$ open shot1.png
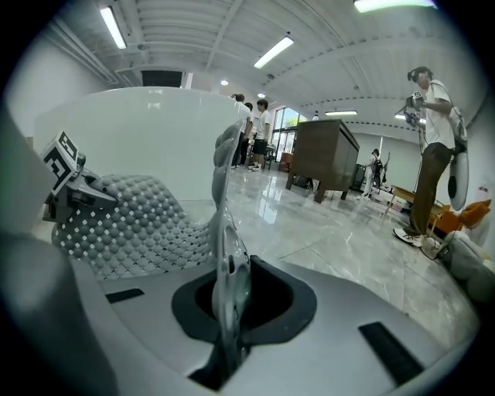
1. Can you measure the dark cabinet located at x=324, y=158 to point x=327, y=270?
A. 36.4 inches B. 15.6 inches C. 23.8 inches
A
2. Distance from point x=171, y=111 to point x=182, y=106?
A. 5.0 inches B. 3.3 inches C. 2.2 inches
C
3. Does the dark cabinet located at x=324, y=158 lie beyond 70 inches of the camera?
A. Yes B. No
B
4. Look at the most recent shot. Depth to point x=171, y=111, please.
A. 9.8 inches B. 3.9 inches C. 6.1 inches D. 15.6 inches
D
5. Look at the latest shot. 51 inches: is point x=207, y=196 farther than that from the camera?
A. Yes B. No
B
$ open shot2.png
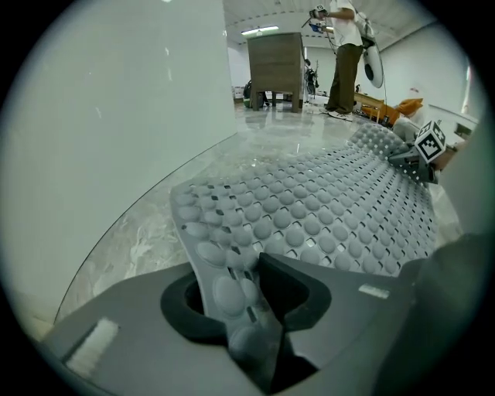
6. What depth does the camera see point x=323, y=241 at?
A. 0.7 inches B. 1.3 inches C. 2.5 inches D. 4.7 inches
D
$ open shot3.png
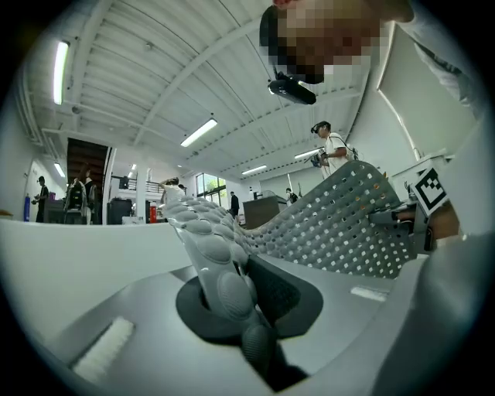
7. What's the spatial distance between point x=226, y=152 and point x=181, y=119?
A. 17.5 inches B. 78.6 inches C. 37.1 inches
B
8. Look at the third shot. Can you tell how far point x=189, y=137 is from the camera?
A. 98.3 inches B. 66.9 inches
A
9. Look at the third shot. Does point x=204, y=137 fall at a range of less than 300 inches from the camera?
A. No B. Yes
B
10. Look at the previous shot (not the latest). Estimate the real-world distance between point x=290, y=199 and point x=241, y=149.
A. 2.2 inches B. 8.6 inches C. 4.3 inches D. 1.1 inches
B
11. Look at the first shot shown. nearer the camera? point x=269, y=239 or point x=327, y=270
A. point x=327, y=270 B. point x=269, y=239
A
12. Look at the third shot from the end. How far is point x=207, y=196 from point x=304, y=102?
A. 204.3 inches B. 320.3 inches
A
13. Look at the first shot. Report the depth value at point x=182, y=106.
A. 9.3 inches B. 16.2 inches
B
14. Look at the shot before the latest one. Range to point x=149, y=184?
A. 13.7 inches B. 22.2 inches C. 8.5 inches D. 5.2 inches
C
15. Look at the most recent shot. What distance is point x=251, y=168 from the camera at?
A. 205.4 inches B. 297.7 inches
A
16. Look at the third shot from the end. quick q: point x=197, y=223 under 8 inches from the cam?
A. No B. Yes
A
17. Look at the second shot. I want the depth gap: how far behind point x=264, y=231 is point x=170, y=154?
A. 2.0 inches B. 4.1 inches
B
